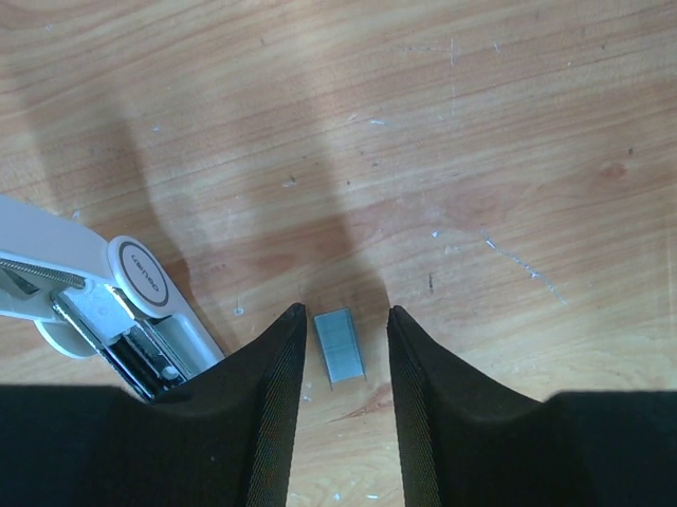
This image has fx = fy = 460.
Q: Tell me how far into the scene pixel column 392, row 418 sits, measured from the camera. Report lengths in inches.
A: 6.6 in
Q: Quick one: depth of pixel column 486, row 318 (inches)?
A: 6.3 in
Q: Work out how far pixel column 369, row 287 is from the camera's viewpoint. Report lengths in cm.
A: 15.3 cm
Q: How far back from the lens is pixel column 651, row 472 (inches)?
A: 1.2 in
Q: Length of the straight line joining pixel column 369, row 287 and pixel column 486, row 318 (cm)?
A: 4.4 cm
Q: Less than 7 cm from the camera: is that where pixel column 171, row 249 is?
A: no
